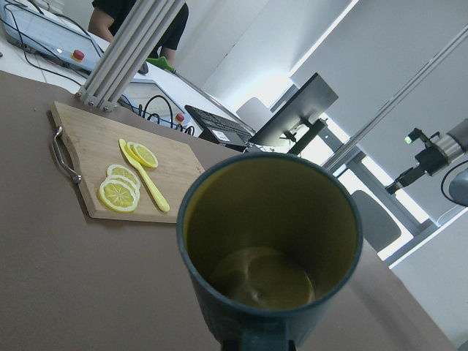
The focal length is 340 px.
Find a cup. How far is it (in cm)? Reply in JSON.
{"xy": [270, 233], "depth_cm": 20.5}
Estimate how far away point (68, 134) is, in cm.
52.8
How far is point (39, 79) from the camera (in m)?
0.819
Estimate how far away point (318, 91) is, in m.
1.216
